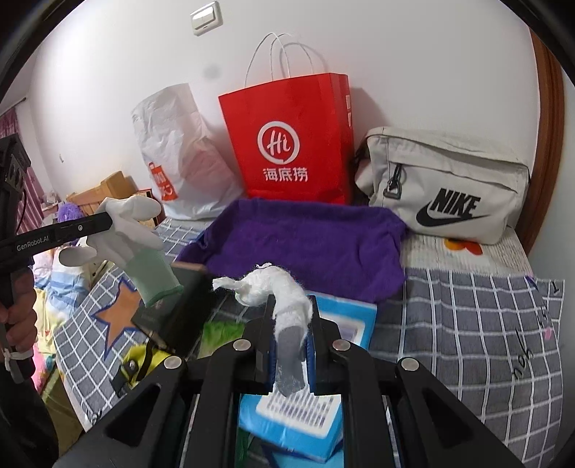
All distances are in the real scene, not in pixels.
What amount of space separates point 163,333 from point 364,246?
0.31 meters

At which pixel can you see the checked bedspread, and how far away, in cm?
(468, 324), 20.4 cm

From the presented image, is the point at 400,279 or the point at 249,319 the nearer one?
the point at 400,279

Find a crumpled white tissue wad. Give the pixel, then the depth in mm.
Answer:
(272, 286), 116 mm

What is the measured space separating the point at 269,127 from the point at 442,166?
307 mm

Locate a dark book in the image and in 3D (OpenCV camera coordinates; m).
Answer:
[178, 317], at (-0.136, 0.102, 0.240)

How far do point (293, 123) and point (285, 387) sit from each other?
0.38 m

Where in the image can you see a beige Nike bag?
[447,186]

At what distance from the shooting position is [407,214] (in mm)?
346

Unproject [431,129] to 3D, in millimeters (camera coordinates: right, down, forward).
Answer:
(299, -223, 359)

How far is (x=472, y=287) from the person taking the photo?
24.4 centimetres

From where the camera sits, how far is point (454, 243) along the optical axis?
322 millimetres

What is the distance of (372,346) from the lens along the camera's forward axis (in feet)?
0.74

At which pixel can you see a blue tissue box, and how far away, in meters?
(323, 415), 0.132 meters

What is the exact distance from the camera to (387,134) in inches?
12.49

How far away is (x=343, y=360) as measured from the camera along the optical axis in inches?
2.60

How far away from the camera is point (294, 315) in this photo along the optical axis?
9.2 cm

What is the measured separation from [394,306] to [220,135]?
0.57 meters

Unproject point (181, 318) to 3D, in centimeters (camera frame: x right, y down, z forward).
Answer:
(-13.4, 10.4, 24.5)

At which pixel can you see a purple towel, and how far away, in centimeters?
(316, 244), 37.7 centimeters

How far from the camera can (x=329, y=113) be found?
32.2cm

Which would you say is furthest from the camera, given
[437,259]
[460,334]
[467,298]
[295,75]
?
[295,75]

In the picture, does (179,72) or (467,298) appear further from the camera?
(179,72)
